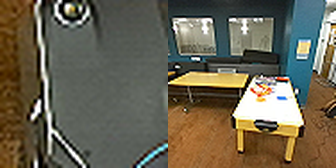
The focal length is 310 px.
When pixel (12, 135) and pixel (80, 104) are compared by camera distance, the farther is pixel (12, 135).
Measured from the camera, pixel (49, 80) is 0.479 m away.
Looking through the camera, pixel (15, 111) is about 0.756 m away.
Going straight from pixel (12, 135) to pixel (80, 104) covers 0.318 m.
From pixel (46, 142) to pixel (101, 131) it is 0.078 m.
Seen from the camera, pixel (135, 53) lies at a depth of 0.517 m.
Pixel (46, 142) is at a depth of 0.466 m.
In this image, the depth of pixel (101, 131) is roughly 0.467 m.
